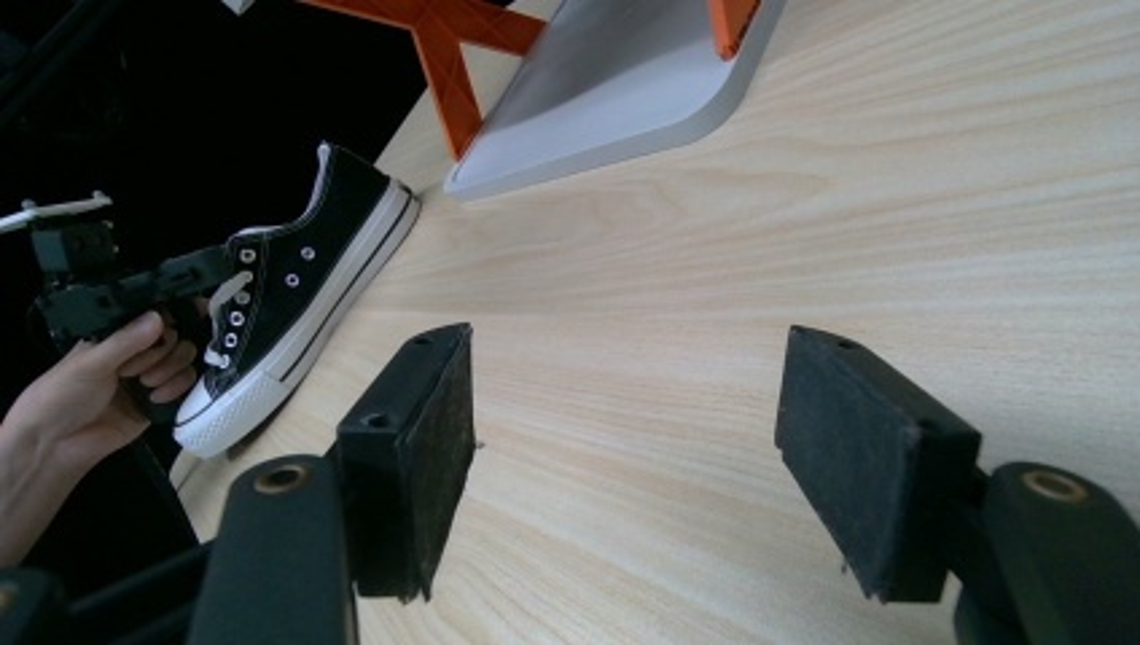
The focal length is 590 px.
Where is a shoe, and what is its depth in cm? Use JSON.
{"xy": [310, 262], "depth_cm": 41.7}
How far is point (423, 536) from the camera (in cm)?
7.5
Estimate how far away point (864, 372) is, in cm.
8.0
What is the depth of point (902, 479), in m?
0.068
